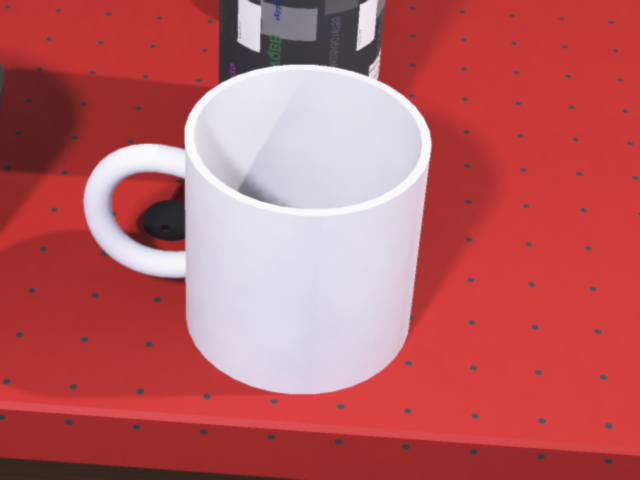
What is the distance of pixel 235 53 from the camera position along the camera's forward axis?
620 mm

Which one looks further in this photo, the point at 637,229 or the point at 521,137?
the point at 521,137

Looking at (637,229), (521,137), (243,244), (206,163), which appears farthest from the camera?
(521,137)

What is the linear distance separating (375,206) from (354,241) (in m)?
0.015

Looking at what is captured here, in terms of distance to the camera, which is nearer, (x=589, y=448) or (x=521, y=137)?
(x=589, y=448)

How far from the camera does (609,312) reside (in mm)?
604

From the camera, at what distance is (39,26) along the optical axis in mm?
730

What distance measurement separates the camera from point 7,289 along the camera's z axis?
59.7cm

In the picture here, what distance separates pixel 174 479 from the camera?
1399 mm

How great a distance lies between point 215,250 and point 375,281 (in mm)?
56

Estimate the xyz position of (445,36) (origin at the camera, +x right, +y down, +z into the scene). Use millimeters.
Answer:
(59, -96, 741)

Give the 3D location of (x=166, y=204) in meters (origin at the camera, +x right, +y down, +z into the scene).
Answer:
(-0.062, -0.014, 0.634)

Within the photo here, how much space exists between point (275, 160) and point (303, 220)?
0.090m

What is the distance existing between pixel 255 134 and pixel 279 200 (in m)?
0.036

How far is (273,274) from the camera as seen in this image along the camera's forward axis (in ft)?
1.729

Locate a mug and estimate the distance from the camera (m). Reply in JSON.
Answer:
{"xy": [283, 263], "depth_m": 0.523}

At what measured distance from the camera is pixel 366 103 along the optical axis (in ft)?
1.875

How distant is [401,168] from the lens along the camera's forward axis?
57.2cm
